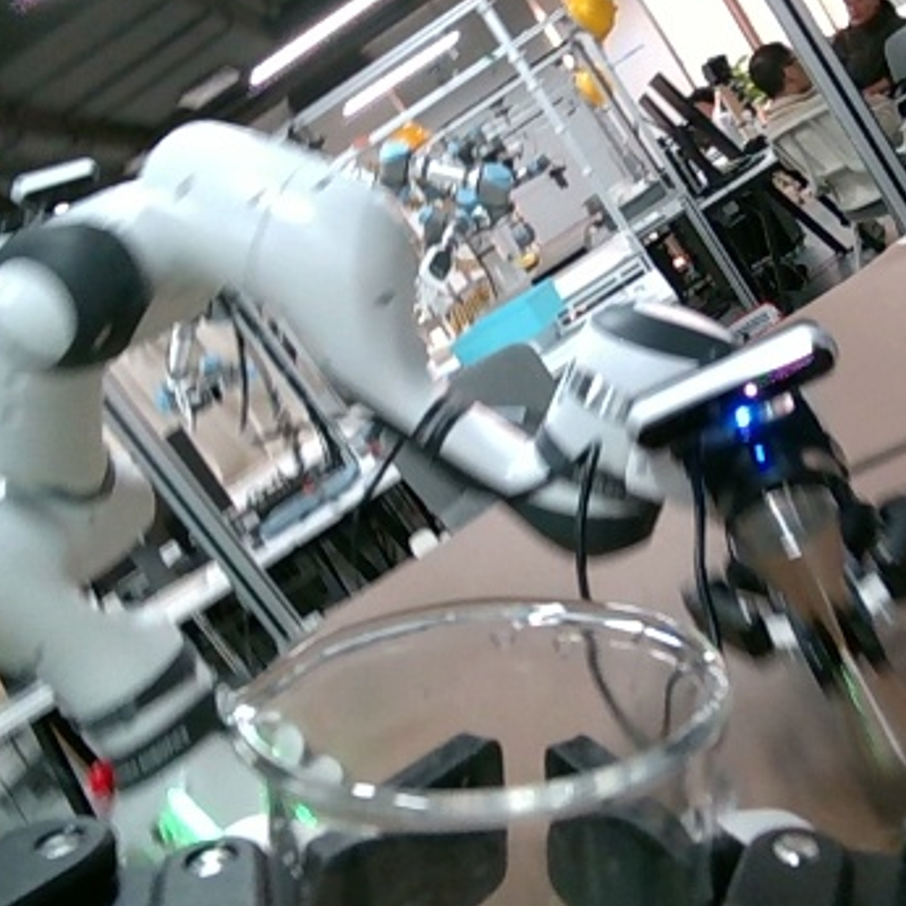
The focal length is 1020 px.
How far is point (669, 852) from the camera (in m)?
0.10
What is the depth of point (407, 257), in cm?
68.6
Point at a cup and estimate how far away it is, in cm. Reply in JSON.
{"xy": [525, 878], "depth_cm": 9.5}
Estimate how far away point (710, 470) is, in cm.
52.2
